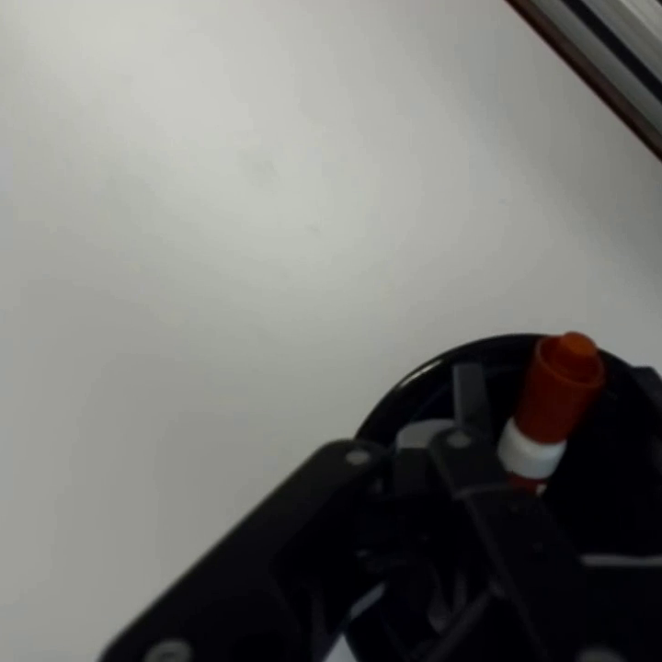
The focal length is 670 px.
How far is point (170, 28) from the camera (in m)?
0.270
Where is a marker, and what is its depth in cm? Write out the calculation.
Position in the image: (558, 392)
Opposite edges: (519, 397), (581, 420)
Size in pixels = √((581 − 519)² + (420 − 397)²) = 66 px
Physical size ≈ 1.6 cm
Depth = focal length × physical size / size in pixels = 670 × 1.6 / 66 = 16.2 cm
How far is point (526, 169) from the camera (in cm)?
28.9
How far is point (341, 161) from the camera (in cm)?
27.4
